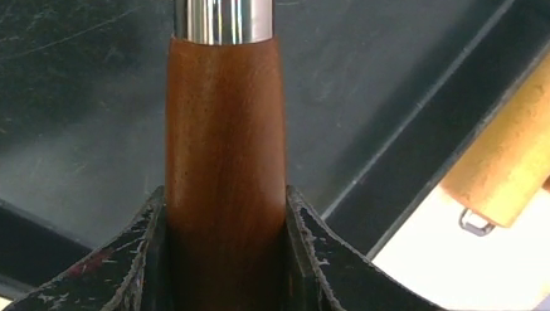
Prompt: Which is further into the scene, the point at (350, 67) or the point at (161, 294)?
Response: The point at (350, 67).

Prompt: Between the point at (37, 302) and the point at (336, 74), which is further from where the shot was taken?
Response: The point at (336, 74).

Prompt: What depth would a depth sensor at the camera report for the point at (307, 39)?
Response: 20.0cm.

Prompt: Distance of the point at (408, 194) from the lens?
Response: 24.2cm.

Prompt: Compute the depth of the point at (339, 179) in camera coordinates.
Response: 24.7cm.

